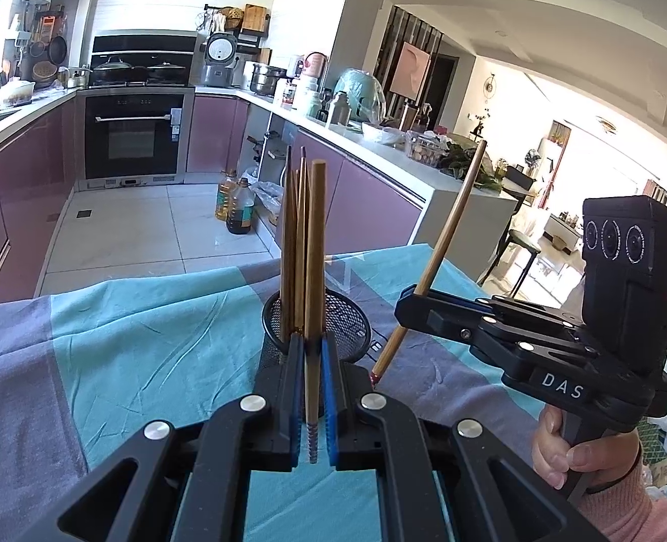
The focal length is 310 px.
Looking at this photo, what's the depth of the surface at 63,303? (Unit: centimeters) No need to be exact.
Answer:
24
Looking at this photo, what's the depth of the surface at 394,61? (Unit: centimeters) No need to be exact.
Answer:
290
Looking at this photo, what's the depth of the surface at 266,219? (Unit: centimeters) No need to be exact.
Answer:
173
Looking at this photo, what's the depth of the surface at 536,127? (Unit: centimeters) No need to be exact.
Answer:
416
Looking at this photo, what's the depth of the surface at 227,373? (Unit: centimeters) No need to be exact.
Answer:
26
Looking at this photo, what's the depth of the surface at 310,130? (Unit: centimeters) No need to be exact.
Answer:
117
